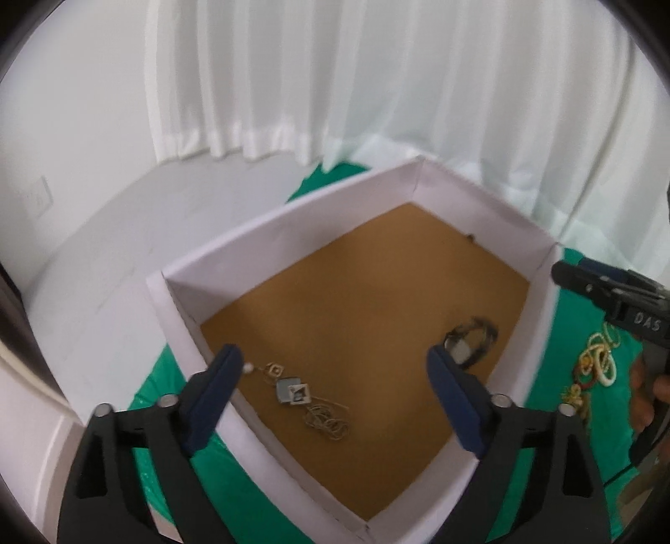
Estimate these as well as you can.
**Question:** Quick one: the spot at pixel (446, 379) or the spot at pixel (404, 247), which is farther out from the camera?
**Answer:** the spot at pixel (404, 247)

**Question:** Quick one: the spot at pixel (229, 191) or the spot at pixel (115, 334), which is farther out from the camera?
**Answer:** the spot at pixel (229, 191)

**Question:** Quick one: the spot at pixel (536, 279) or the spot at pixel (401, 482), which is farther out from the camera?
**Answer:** the spot at pixel (536, 279)

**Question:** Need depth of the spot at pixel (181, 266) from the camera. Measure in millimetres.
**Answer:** roughly 226 mm

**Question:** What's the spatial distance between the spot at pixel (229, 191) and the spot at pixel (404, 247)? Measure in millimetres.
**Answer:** roughly 401 mm

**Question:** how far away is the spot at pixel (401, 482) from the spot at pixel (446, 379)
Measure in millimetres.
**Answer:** roughly 193 mm

